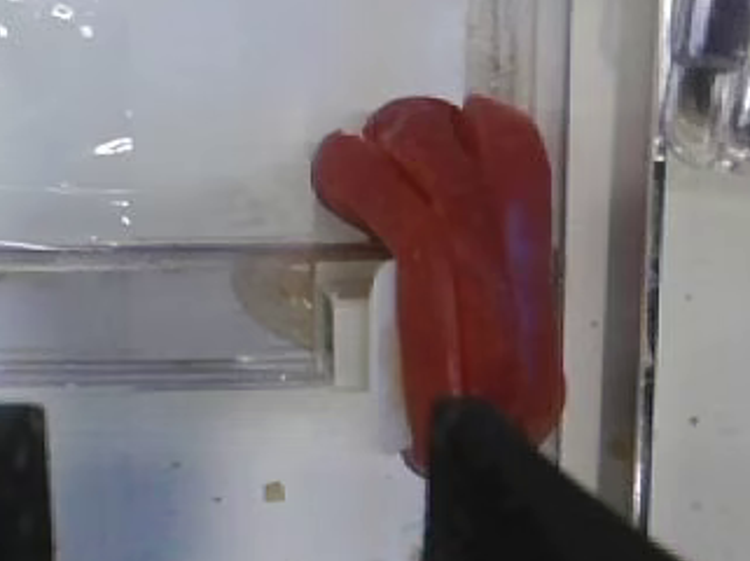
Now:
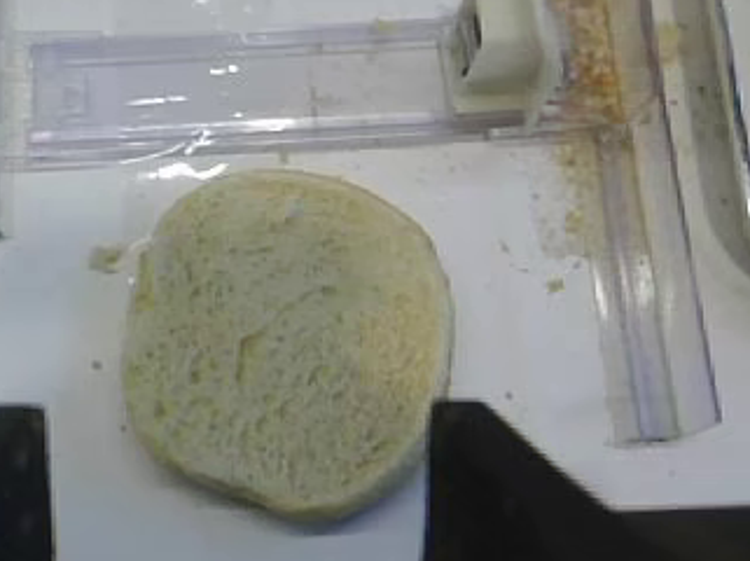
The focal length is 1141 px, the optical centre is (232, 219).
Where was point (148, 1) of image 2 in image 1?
out of view
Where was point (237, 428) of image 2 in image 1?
out of view
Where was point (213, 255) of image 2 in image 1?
out of view
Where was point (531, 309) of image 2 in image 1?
out of view
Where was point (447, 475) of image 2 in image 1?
on the gripper
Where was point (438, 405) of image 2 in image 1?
on the gripper
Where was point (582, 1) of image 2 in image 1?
out of view
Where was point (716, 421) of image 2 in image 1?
out of view
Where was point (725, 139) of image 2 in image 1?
out of view
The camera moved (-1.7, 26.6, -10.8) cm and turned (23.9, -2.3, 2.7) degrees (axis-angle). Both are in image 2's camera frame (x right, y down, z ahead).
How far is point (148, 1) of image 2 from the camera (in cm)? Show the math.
Match in image 1: out of view, so can't triangulate
Depth by eye ≈ 33.0 cm
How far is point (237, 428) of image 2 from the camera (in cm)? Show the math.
Match in image 1: out of view, so can't triangulate
Depth by eye ≈ 27.7 cm
